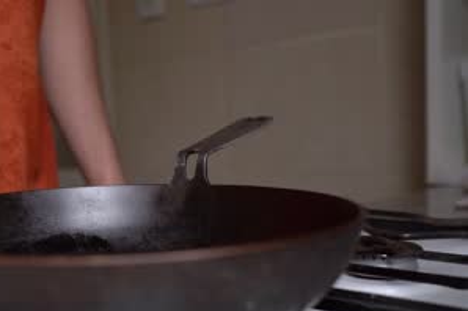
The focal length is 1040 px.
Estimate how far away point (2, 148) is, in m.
1.15
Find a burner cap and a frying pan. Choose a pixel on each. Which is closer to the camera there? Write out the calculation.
Burner cap: pixel (387, 253), depth ~ 86.5 cm
Frying pan: pixel (117, 259), depth ~ 56.4 cm
Comparison: 56.4 < 86.5
Closer: frying pan
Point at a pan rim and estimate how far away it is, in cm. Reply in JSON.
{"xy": [110, 259], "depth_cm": 56.4}
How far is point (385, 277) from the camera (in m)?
0.83
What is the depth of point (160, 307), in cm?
57.3
